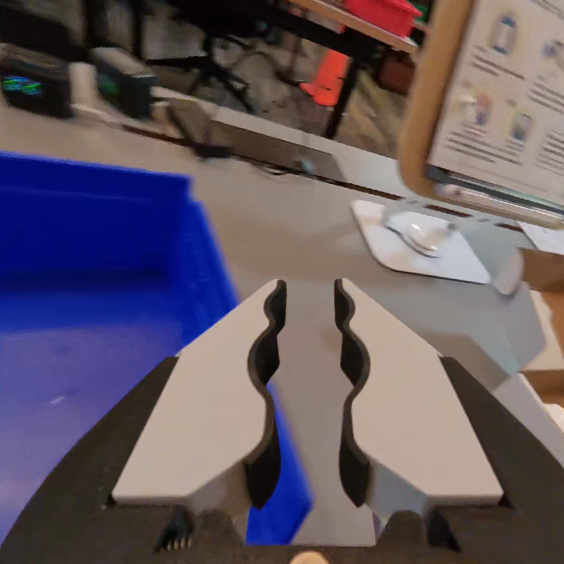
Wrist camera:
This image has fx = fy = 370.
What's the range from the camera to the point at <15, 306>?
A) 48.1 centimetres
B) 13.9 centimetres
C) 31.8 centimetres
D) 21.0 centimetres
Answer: C
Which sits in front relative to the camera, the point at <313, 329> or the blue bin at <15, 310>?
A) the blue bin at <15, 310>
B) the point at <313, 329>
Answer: A
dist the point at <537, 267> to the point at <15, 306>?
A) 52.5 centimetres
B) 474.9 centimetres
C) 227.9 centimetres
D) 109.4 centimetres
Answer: A
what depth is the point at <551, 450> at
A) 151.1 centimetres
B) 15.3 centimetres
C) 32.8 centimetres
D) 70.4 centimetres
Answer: C
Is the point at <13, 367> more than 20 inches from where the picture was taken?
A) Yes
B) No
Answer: B
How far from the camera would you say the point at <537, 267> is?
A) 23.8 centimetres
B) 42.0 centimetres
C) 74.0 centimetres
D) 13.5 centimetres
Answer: B
